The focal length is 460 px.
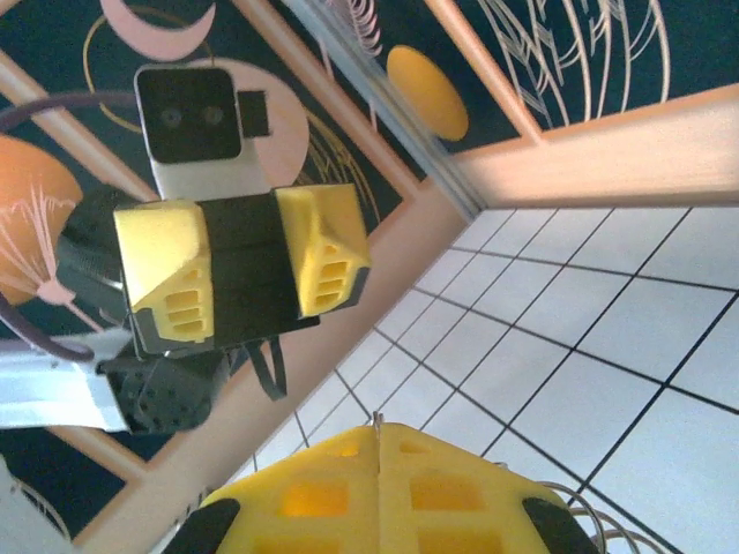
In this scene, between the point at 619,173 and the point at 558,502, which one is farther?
the point at 619,173

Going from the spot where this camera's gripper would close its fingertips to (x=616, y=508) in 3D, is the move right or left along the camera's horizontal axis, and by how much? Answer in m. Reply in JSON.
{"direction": "right", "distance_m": 0.169}

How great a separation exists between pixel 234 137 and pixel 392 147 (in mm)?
660

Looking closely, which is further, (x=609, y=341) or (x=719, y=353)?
(x=609, y=341)

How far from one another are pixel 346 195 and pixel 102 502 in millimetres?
851

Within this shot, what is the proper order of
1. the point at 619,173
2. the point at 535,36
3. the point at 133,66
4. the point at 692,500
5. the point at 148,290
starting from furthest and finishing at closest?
1. the point at 133,66
2. the point at 619,173
3. the point at 535,36
4. the point at 692,500
5. the point at 148,290

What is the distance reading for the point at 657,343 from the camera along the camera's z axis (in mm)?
385

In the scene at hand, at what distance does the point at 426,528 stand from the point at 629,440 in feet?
1.157

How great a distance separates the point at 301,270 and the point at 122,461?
30.34 inches

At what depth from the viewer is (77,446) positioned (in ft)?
2.440

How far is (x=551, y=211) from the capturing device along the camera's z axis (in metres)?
0.666

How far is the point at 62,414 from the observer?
31.0 cm

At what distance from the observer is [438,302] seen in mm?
714

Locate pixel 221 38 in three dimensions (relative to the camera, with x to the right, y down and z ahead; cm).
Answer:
(-24.0, -39.4, 73.3)

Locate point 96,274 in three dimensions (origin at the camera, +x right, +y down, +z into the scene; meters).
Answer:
(-0.159, -0.004, 0.264)

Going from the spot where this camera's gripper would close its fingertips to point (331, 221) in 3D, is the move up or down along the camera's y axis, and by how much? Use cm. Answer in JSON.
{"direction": "up", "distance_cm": 5.5}

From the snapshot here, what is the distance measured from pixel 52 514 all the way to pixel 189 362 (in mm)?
696

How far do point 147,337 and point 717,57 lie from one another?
0.465 meters

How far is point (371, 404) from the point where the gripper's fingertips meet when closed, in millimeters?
559

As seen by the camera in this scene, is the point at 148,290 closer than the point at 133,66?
Yes

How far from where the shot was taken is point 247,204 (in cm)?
21.3

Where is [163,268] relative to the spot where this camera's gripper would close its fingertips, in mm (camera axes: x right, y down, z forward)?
(-65, -39, 46)

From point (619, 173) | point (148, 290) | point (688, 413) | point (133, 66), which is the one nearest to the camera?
point (148, 290)

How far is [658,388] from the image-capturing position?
35.5 centimetres

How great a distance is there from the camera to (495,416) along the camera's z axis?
0.455 metres

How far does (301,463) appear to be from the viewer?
0.074m

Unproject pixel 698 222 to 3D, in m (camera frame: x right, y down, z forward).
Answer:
(0.328, -0.059, 0.450)
